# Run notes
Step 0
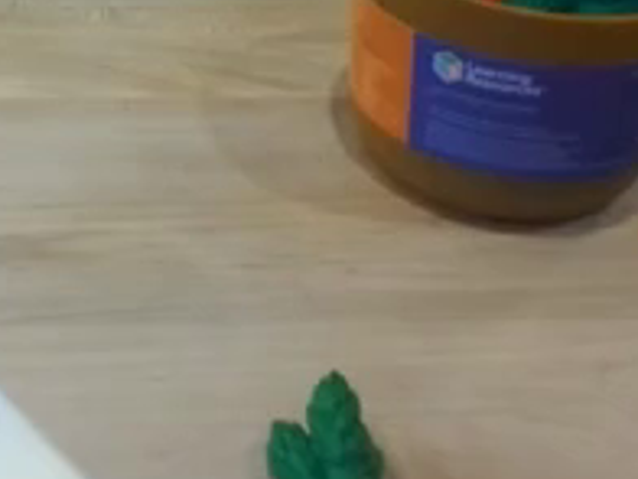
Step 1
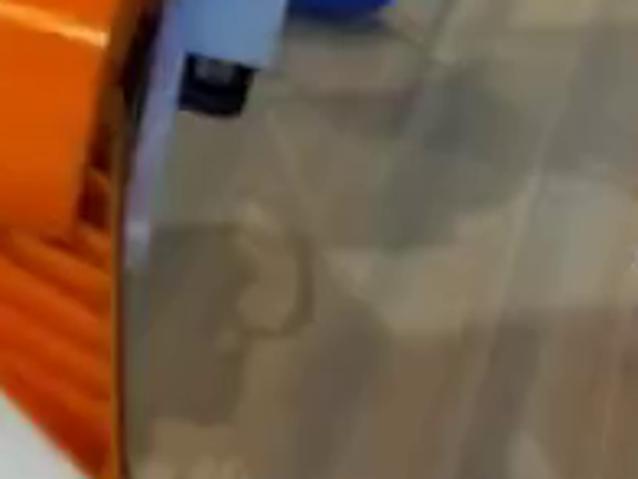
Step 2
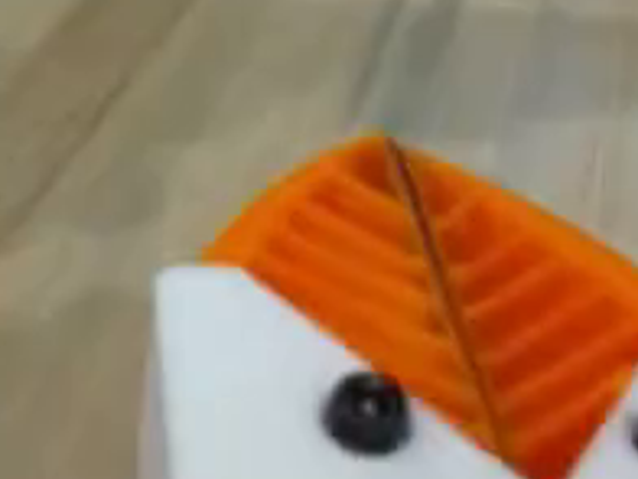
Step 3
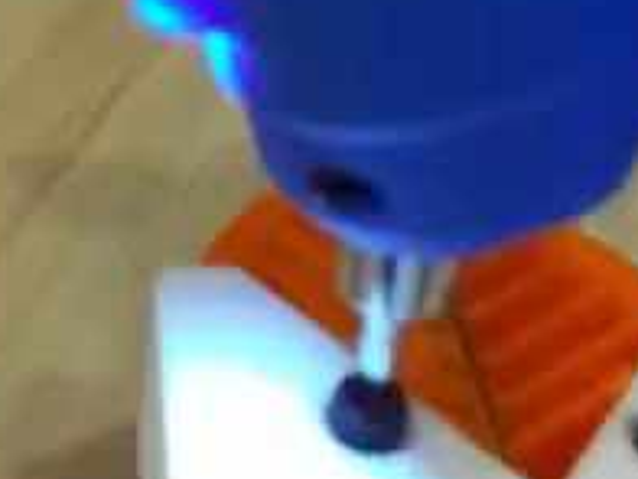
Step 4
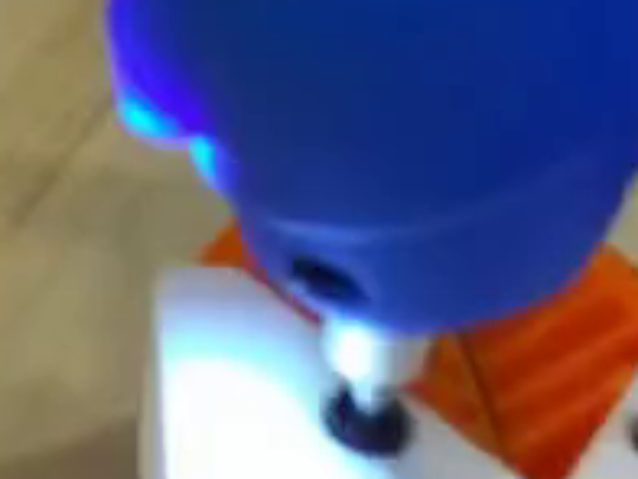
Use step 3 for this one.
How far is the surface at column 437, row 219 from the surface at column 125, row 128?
About 35 cm, straight-line.
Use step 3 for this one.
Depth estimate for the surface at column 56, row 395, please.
Around 36 cm.
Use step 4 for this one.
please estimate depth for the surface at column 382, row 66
It's roughly 11 cm from the lens.
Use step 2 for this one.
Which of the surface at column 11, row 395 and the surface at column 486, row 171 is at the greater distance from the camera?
I think the surface at column 486, row 171.
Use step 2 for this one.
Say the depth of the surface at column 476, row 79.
53 cm or so.
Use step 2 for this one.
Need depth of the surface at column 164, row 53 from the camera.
Close to 50 cm.
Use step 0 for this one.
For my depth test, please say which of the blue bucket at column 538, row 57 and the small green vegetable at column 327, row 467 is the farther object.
The blue bucket is more distant.
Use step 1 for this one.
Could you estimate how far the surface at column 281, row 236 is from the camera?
Somewhere near 43 cm.
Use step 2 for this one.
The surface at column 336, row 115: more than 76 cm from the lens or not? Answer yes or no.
no
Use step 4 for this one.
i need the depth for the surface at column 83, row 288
Around 39 cm.
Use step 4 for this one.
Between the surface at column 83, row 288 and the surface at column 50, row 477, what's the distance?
Straight line: 8 cm.
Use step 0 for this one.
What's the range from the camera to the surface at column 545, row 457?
39 cm.
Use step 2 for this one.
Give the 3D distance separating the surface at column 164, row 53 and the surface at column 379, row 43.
Around 10 cm, point to point.
